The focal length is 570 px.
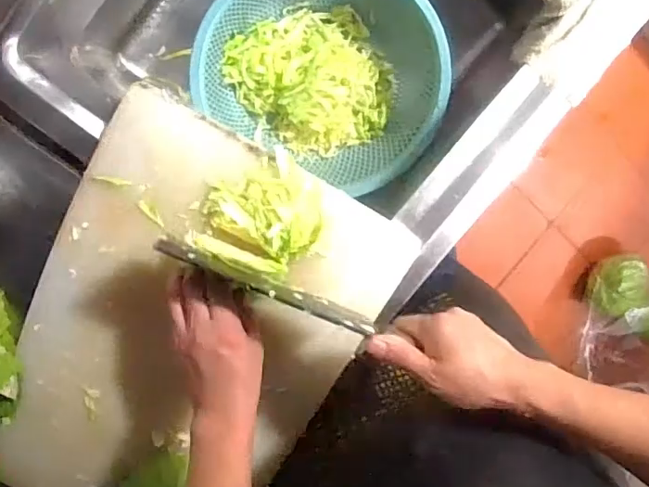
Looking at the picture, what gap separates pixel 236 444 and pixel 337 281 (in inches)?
7.63

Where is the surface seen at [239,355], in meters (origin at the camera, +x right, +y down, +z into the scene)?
(-0.072, 0.093, 0.471)

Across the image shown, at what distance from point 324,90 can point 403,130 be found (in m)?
0.110

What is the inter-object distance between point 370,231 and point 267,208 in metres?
0.112

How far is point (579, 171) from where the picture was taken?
4.415 feet

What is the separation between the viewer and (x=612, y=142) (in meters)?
1.346

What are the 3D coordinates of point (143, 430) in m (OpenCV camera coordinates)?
(-0.205, 0.203, 0.588)

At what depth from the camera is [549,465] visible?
0.392 m

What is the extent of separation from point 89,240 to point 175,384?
180 mm

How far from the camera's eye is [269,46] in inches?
26.69

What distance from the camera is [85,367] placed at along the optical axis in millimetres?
560

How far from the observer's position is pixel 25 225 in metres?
0.753

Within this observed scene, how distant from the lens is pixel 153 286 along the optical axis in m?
0.561

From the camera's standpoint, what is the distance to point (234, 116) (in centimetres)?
70.9

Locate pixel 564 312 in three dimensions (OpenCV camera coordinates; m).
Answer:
(0.631, 0.173, 1.399)

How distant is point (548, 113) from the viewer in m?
0.573
